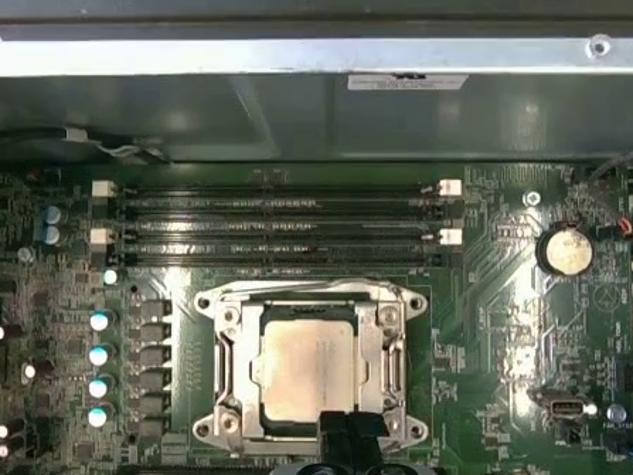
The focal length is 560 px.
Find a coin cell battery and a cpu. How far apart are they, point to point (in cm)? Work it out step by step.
Coin cell battery: pixel (560, 248), depth ≈ 24.7 cm
Cpu: pixel (305, 370), depth ≈ 24.4 cm
Gap in the image plane ≈ 12.4 cm
Depth gap = 24.7 − 24.4 = 0.3 cm
Total distance = √(gap in the image plane² + depth gap²) = √(12.4² + 0.3²) = 12.4 cm
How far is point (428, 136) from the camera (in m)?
0.208
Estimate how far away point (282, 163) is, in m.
0.257
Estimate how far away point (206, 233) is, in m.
0.254
